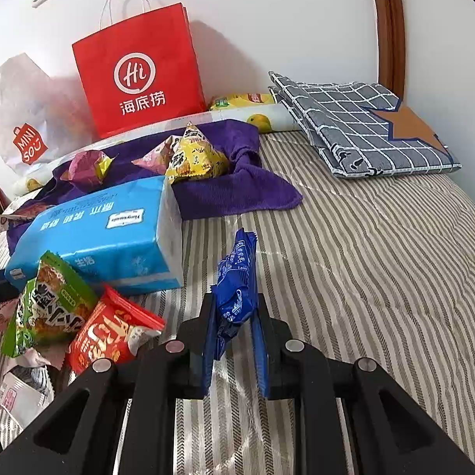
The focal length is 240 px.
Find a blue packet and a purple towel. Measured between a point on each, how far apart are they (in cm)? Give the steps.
Blue packet: at (235, 291), depth ≈ 10.6 cm
Purple towel: at (248, 187), depth ≈ 22.0 cm
Gap across the image ≈ 7.3 cm
Depth gap = 22.0 - 10.6 = 11.4 cm
Distance = sqrt(gap across the image^2 + depth gap^2) = sqrt(7.3^2 + 11.4^2) = 13.5 cm
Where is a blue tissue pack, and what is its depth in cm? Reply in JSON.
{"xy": [119, 235], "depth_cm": 14.0}
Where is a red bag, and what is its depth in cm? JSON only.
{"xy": [138, 67], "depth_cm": 32.7}
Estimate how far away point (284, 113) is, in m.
0.369
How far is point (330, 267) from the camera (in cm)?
17.2
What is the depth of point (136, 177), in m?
0.318
